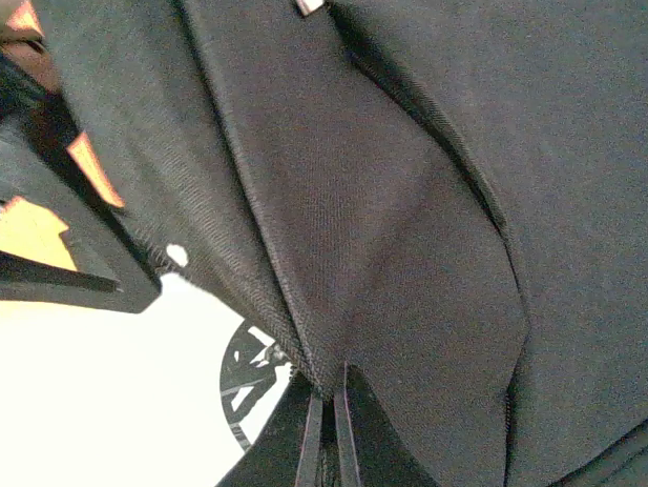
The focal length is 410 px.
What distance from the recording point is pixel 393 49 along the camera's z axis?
20.9 cm

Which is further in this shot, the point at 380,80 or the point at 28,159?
the point at 380,80

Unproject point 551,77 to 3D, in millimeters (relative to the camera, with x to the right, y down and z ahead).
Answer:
(142, -103, 253)

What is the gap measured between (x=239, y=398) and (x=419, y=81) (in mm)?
201

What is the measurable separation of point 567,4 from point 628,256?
0.534 ft

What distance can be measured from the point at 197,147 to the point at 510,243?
0.584 feet

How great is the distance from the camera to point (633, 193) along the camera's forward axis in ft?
0.801

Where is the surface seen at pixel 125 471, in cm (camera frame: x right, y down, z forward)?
(-11.6, 13.3, 23.8)

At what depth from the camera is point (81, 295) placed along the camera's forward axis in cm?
15.1

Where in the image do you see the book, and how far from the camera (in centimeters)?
[102, 409], 24.9 centimeters

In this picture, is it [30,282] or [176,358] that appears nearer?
[30,282]

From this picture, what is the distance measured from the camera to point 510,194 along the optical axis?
0.738 feet

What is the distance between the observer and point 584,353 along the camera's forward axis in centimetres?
22.1

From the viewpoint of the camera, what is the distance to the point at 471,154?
219 millimetres

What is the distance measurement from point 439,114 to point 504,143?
4.7 centimetres

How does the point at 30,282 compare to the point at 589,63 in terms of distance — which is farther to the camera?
the point at 589,63

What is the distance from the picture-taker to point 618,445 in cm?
22.3

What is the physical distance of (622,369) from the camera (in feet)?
0.735
